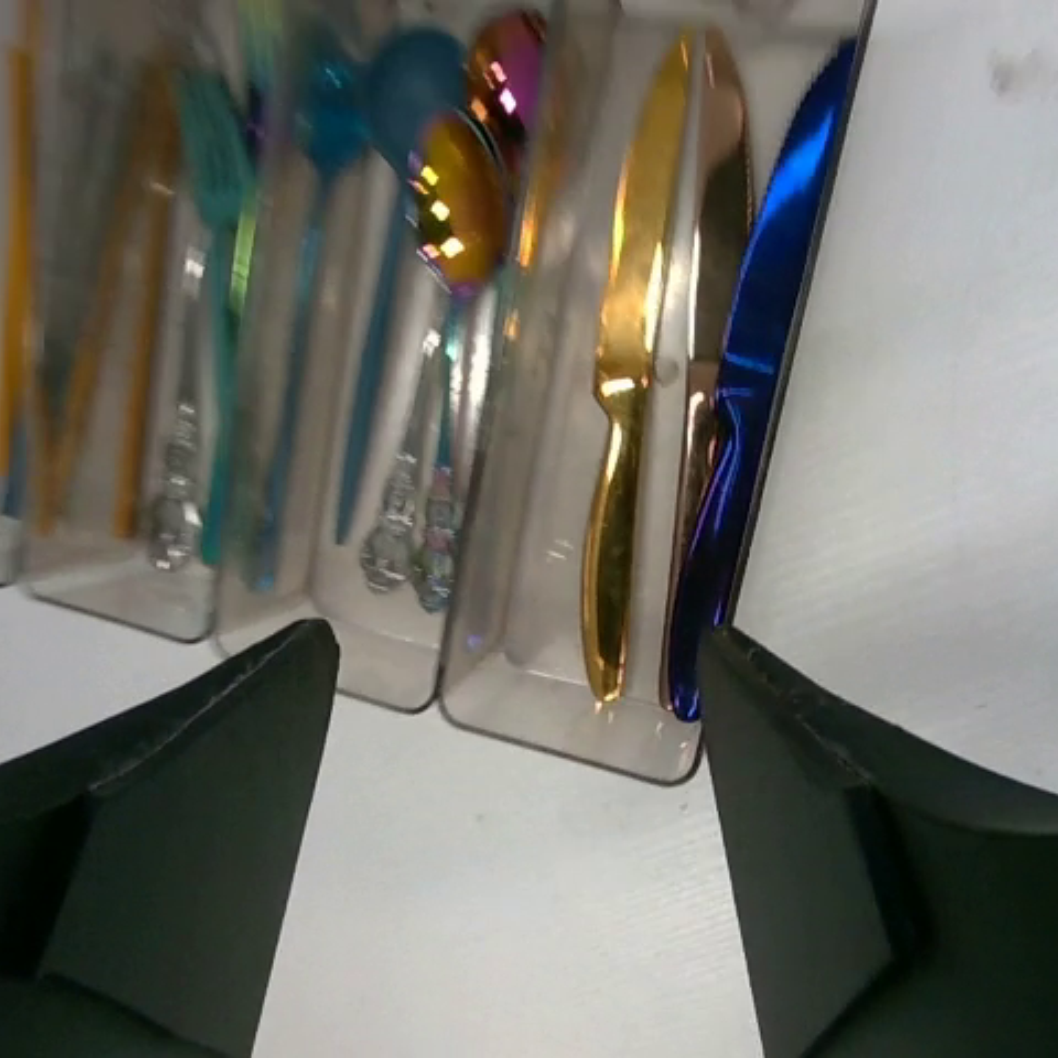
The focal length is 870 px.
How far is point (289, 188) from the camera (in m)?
0.329
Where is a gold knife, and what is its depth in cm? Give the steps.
Position in the image: (631, 309)
Edge pixels: (592, 688), (659, 67)
Span in pixels = sqrt((659 - 592)^2 + (688 - 67)^2) = 625 px
Real span: about 21.6 cm
Distance = focal length * real span / span in pixels = 870 * 21.6 / 625 = 30.1 cm
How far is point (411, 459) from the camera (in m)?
0.325
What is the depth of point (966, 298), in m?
0.275
